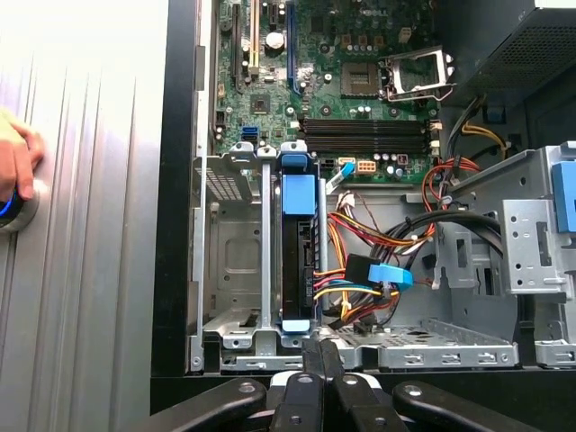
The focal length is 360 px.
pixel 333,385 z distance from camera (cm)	12.2
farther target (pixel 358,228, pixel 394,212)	pixel 394,212
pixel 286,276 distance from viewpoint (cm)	22.9
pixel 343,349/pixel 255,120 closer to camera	pixel 343,349
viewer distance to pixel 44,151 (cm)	39.4
